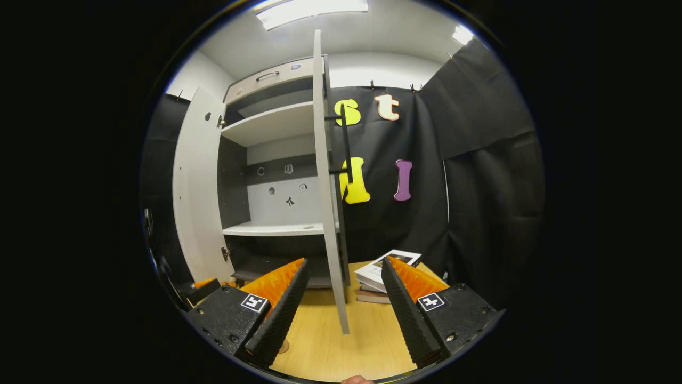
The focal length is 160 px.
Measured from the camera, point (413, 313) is 6.0 centimetres away.
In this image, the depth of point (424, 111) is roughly 84.5 centimetres.
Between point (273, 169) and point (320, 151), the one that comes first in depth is point (320, 151).
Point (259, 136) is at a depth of 60.3 centimetres.
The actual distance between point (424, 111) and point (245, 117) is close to 117.3 centimetres.
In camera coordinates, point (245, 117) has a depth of 59.5 centimetres.
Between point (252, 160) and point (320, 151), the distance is 68.3 centimetres.
